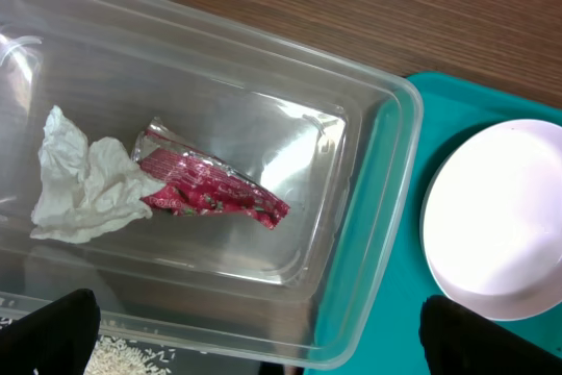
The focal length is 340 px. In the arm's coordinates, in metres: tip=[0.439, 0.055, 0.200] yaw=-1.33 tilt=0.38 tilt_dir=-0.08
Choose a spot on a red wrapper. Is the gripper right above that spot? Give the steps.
Red wrapper: pixel (208, 189)
Where the gripper would land: (232, 211)
Error right in the picture ≈ -0.018 m
Error up in the picture ≈ 0.018 m
Picture right, in the arm's axes = (cos(yaw), sin(yaw)) = (cos(-1.33), sin(-1.33)) = (0.238, -0.971)
Picture up, in the arm's axes = (-sin(yaw), cos(yaw)) = (0.971, 0.238)
Move = error right · picture right + error up · picture up = -0.018 · (0.238, -0.971) + 0.018 · (0.971, 0.238) = (0.013, 0.022) m
Goal = tip + move = (0.439, 0.055) + (0.013, 0.022) = (0.452, 0.077) m
Distance to move = √(0.013² + 0.022²) = 0.026 m
Lined up (within 0.02 m)? 0.026 ≥ 0.02, so no
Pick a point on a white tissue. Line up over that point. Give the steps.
White tissue: pixel (97, 183)
Where the gripper would land: (232, 211)
Error right in the picture ≈ -0.096 m
Error up in the picture ≈ 0.023 m
Picture right, in the arm's axes = (cos(yaw), sin(yaw)) = (cos(-1.33), sin(-1.33)) = (0.238, -0.971)
Picture up, in the arm's axes = (-sin(yaw), cos(yaw)) = (0.971, 0.238)
Move = error right · picture right + error up · picture up = -0.096 · (0.238, -0.971) + 0.023 · (0.971, 0.238) = (-0.001, 0.099) m
Goal = tip + move = (0.439, 0.055) + (-0.001, 0.099) = (0.438, 0.154) m
Distance to move = √((-0.001)² + 0.099²) = 0.099 m
Lined up before the move (within 0.02 m)? 0.099 ≥ 0.02, so no
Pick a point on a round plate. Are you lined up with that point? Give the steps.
Round plate: pixel (508, 206)
Where the gripper would land: (232, 211)
Error right in the picture ≈ 0.263 m
Error up in the picture ≈ -0.003 m
Picture right, in the arm's axes = (cos(yaw), sin(yaw)) = (cos(-1.33), sin(-1.33)) = (0.238, -0.971)
Picture up, in the arm's axes = (-sin(yaw), cos(yaw)) = (0.971, 0.238)
Move = error right · picture right + error up · picture up = 0.263 · (0.238, -0.971) + (-0.003) · (0.971, 0.238) = (0.060, -0.256) m
Goal = tip + move = (0.439, 0.055) + (0.060, -0.256) = (0.499, -0.201) m
Distance to move = √(0.060² + (-0.256)²) = 0.263 m
Lined up (within 0.02 m)? 0.263 ≥ 0.02, so no
